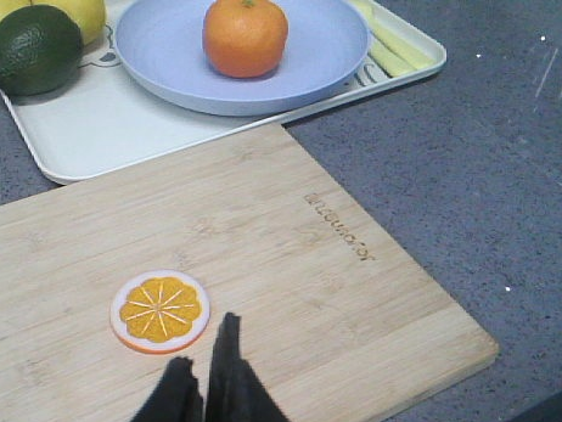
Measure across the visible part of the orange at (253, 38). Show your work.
Real size ≈ 6.8 cm
Edge pixels: (203, 38), (285, 38)
Apparent size = 285 - 203 = 82 px
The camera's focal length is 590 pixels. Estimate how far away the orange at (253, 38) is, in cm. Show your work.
Distance from the camera = focal length · real size / apparent size = 590 · 6.8 / 82 = 48.9 cm
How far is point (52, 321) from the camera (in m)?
0.342
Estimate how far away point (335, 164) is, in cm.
45.7
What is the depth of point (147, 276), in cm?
36.1
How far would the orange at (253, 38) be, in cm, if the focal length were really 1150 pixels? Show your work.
Distance from the camera = focal length · real size / apparent size = 1150 · 6.8 / 82 = 95.4 cm
